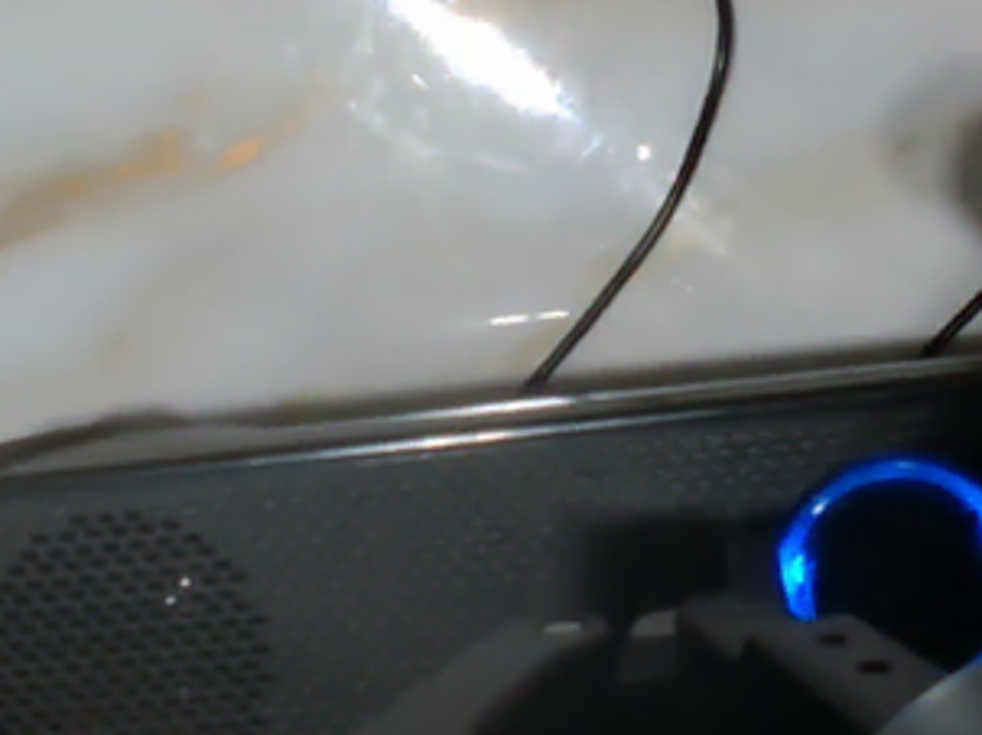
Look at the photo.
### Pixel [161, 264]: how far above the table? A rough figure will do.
It's 0 cm up.

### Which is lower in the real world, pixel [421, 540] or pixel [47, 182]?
It's pixel [47, 182].

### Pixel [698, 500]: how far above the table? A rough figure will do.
It's 6 cm up.

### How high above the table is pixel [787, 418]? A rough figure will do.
It's 6 cm up.

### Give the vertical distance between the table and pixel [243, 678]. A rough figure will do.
Its height is 7 cm.

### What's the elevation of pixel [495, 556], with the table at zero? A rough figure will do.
Its height is 6 cm.

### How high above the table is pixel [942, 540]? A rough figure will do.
Its height is 6 cm.

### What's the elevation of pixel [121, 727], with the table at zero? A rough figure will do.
Its height is 7 cm.

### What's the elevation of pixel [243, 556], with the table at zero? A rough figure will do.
It's 7 cm up.

